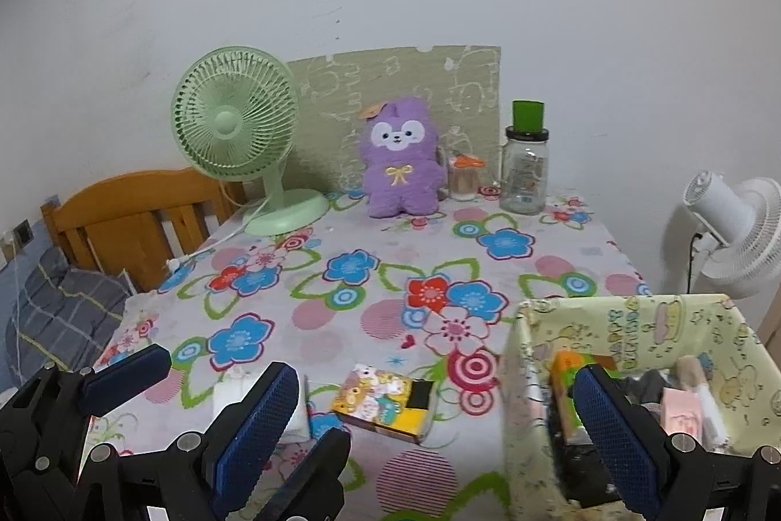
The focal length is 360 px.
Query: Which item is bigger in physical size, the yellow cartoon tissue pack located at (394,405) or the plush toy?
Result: the plush toy
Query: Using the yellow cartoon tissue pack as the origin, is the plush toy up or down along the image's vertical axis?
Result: up
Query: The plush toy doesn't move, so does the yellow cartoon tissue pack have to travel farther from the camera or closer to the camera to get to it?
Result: farther
